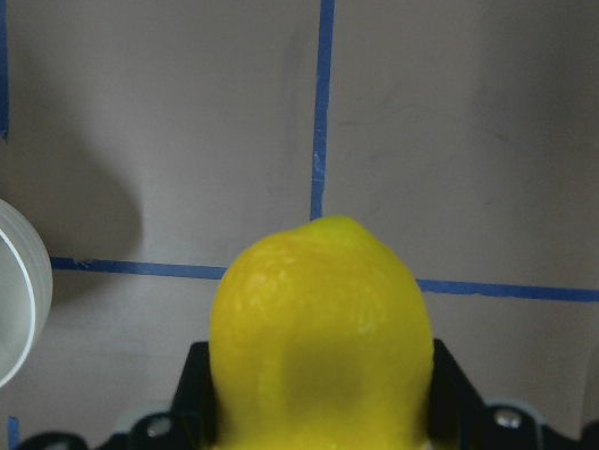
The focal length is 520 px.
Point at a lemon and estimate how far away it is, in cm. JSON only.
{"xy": [321, 341], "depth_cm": 12.6}
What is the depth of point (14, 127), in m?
0.403
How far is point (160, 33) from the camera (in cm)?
38.4
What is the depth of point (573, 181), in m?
0.379
